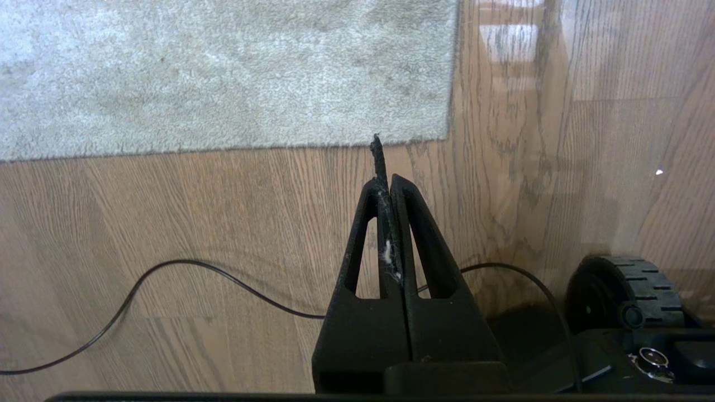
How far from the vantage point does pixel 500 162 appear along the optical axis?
1.546 ft

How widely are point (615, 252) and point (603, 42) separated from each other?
0.293m

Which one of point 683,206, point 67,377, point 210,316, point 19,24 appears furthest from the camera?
point 67,377

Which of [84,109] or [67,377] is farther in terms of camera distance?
[67,377]

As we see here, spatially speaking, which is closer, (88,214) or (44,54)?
(44,54)

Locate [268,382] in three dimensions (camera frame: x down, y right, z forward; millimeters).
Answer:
(310, -162, 650)

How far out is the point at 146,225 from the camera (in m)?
0.522

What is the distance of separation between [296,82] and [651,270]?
48.4cm

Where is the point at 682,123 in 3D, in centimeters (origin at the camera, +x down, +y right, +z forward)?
(-10.7, 39.8, 44.3)

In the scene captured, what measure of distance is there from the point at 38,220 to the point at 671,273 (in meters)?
0.931

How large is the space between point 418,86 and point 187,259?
0.411m

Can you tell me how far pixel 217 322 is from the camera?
23.47 inches

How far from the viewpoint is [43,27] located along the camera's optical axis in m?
0.407

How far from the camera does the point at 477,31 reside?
40.7 centimetres

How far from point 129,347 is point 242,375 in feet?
0.653

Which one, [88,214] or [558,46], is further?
[88,214]

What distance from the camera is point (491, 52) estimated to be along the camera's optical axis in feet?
1.364

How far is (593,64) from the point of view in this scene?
418mm

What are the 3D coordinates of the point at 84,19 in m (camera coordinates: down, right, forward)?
(-0.213, -0.308, 0.401)

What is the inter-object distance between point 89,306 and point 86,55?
0.398 meters

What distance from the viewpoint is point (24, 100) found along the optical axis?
44.3cm

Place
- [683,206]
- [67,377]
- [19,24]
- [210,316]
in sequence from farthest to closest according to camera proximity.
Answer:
[67,377] > [210,316] > [683,206] > [19,24]

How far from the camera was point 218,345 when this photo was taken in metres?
0.616
